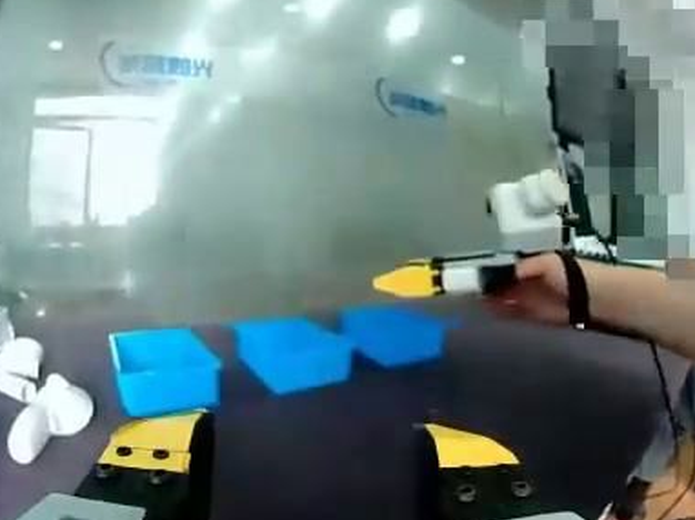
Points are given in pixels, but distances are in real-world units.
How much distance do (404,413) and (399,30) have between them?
0.933 meters

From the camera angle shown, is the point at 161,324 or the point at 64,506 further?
the point at 161,324

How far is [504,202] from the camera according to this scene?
34.6 cm

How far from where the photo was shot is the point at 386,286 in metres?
0.366

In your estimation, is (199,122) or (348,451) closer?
(348,451)

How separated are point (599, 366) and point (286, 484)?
513 millimetres

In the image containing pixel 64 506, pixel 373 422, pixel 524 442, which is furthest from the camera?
pixel 373 422

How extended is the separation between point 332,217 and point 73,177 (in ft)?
1.830

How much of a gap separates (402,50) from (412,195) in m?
0.397

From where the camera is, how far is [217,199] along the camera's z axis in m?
0.730

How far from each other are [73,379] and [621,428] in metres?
0.693

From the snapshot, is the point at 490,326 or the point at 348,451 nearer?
the point at 348,451

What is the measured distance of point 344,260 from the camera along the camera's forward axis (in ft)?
2.915

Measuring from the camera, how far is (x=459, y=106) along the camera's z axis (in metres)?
1.026

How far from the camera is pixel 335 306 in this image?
0.889m

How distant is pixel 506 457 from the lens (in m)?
0.085

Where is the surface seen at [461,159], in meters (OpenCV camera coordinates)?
(0.327, -0.286, 1.041)

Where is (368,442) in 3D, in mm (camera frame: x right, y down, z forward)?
(23, 183, 356)

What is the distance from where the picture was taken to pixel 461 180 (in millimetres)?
1048

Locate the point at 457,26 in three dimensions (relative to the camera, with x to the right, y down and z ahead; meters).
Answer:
(0.354, -0.720, 1.003)

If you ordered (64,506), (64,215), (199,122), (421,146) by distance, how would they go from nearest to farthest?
(64,506)
(64,215)
(199,122)
(421,146)

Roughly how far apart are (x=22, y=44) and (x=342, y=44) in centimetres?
73.7

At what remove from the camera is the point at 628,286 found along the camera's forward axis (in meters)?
0.303
